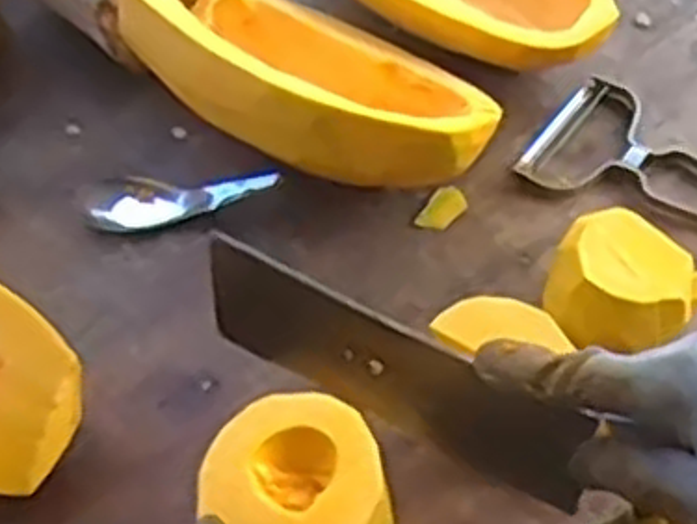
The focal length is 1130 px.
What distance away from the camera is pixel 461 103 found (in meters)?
0.63

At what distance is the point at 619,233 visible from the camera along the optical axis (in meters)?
0.58

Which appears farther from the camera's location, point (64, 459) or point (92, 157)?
point (92, 157)

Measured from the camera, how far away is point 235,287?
0.47m

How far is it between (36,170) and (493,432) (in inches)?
15.59

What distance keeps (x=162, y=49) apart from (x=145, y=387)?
7.54 inches

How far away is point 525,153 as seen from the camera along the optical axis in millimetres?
668

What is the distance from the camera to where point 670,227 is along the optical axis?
24.59 inches

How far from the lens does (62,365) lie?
57.2 cm

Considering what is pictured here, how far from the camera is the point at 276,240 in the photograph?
657 mm

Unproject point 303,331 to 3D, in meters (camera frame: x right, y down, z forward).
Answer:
(-0.018, 0.028, 0.466)

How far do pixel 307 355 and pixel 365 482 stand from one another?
0.09 meters

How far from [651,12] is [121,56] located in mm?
343

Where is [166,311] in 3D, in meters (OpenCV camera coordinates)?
(-0.100, 0.028, 0.649)

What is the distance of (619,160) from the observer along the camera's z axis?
65.2 cm

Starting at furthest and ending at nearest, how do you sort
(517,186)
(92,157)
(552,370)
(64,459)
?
(92,157), (517,186), (64,459), (552,370)

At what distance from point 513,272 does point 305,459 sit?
15.9 cm

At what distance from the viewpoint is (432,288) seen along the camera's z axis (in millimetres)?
623

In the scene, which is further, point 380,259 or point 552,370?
point 380,259

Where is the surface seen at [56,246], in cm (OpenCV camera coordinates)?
(-16.9, -0.9, 69.0)

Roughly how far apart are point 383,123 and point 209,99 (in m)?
0.11

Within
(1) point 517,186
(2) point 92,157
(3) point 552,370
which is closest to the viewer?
(3) point 552,370
